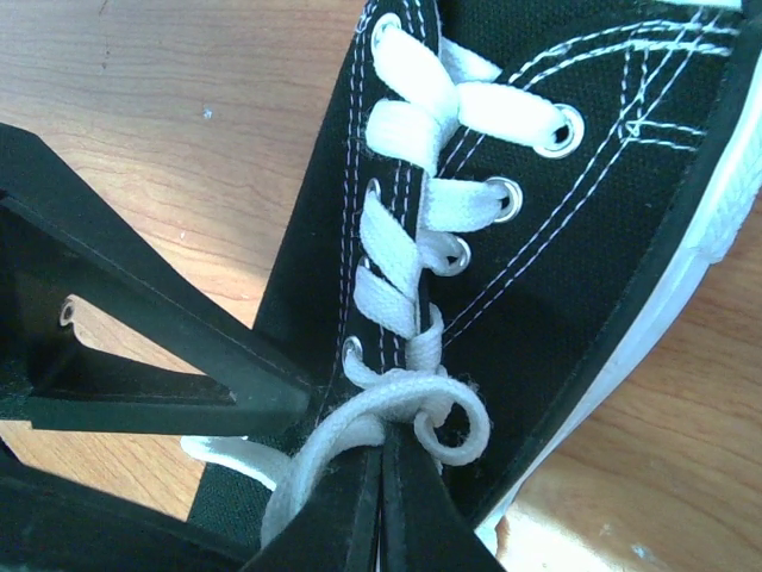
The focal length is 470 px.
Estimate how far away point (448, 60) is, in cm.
8.8
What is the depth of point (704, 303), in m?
0.10
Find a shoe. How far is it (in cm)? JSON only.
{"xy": [532, 173], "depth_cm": 8.8}
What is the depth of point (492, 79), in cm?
8.7
